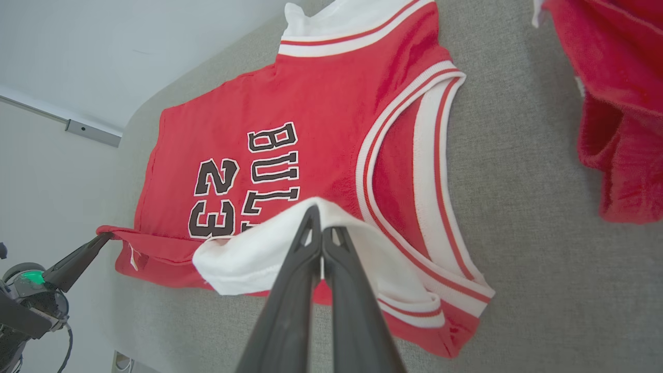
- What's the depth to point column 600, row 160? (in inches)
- Approx. 4 in.
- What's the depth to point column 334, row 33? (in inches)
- Approx. 9 in.
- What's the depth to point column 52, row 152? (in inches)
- Approx. 27 in.
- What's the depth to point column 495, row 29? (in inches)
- Approx. 7 in.
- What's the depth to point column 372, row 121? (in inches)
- Approx. 8 in.
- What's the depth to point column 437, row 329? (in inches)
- Approx. 5 in.
